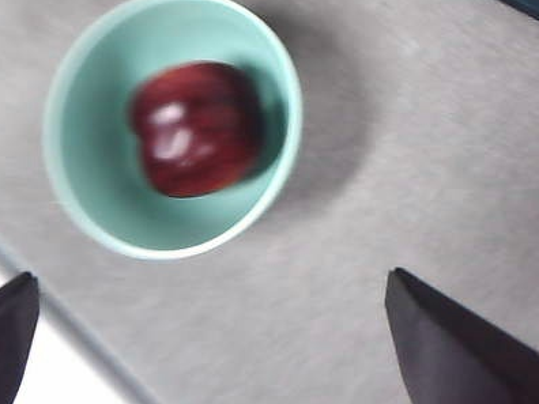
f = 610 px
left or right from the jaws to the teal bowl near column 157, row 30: left
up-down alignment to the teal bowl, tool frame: up 1.6 cm
